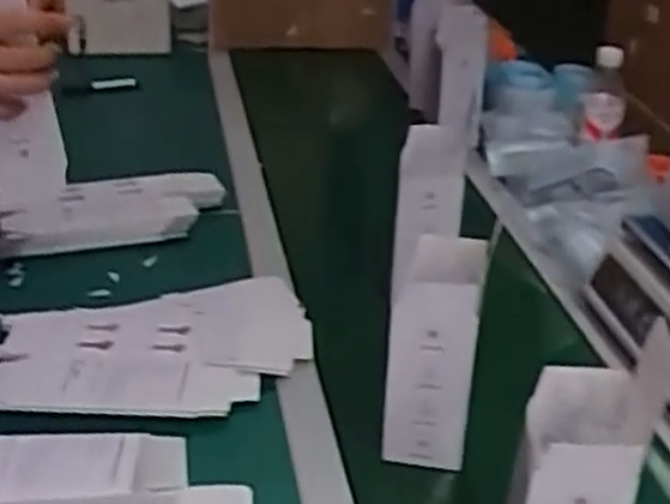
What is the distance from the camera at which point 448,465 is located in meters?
0.80

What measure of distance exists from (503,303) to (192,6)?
37.18 inches

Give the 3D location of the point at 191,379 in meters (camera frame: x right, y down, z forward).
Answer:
(-0.135, 0.120, 0.872)

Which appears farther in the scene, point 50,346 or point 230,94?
point 230,94

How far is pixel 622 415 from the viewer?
0.60m

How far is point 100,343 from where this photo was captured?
0.91 m

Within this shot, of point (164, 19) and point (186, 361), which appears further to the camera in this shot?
point (164, 19)

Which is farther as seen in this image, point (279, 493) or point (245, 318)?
point (245, 318)

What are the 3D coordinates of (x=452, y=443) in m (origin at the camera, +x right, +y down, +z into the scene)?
(0.102, 0.166, 0.789)

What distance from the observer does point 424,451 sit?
799 mm

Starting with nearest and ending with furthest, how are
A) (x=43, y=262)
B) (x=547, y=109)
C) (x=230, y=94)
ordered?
(x=43, y=262) < (x=547, y=109) < (x=230, y=94)

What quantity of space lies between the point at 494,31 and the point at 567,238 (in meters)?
0.58

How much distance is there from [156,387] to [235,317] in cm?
13.7

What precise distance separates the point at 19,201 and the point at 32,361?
33.3cm

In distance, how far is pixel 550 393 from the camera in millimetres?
625

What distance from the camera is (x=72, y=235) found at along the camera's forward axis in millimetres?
1121

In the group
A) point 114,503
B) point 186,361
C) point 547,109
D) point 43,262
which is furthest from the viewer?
point 547,109

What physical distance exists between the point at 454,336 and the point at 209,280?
397 millimetres

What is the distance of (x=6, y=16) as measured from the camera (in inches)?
30.16

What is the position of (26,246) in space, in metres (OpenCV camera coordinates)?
(-0.351, -0.007, 1.062)

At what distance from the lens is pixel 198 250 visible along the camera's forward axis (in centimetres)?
110.0

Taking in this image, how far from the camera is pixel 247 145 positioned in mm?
1537

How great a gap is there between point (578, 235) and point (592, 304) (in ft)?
0.46
